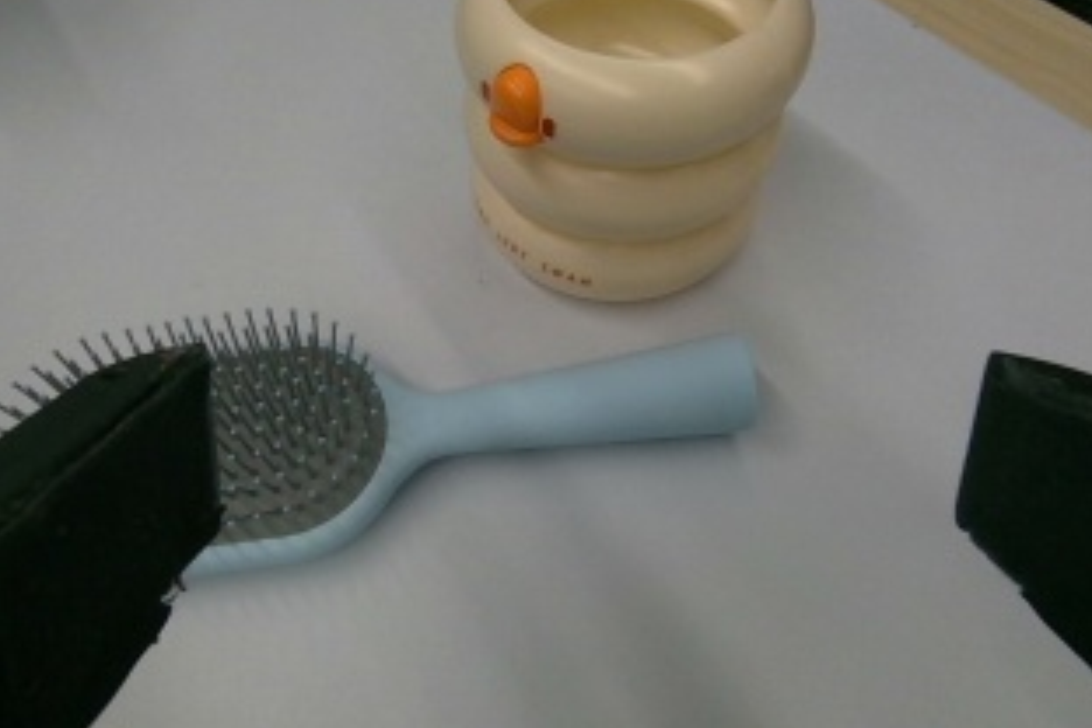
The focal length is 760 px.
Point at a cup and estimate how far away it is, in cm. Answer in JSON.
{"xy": [635, 89], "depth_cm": 19.3}
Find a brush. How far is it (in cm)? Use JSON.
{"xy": [439, 425], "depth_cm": 23.3}
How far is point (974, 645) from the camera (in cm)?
20.7
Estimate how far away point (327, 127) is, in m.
0.324
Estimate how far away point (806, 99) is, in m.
0.326
